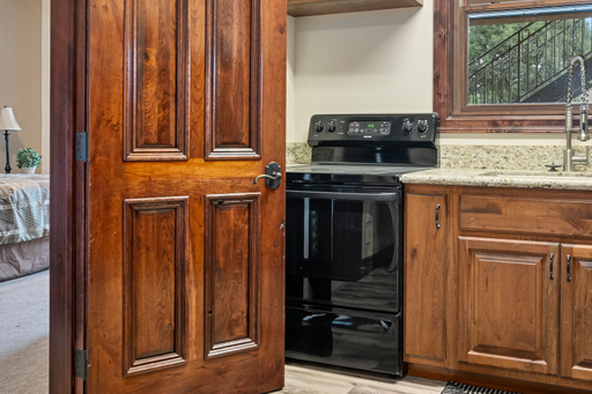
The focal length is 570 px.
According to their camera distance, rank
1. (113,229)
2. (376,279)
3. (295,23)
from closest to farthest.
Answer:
(113,229)
(376,279)
(295,23)

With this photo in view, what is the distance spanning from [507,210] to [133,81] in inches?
60.8

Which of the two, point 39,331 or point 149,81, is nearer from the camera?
point 149,81

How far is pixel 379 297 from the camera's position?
102 inches

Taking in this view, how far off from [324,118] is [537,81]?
47.9 inches

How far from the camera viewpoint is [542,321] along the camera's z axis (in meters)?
2.25

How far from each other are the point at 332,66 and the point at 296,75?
25 cm

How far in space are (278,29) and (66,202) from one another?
3.52 ft

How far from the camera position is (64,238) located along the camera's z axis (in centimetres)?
221

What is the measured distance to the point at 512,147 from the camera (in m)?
2.83

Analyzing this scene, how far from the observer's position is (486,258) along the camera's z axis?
7.71 feet

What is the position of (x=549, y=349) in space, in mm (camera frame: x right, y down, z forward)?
(1029, 614, 2243)

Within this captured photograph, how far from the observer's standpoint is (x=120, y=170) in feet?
7.15

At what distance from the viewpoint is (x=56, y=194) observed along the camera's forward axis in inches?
87.5

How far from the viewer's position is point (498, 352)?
2361 millimetres

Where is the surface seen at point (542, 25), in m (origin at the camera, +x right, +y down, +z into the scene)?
(1.32, -0.92, 2.83)

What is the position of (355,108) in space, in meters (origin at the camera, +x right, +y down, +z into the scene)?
(0.36, -0.53, 3.30)

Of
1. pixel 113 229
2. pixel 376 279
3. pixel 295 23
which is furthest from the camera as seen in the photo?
pixel 295 23

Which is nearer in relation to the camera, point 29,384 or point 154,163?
point 154,163

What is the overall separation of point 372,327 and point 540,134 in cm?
129

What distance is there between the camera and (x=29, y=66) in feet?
24.3

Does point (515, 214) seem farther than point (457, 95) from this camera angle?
No

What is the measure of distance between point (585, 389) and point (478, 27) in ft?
6.20
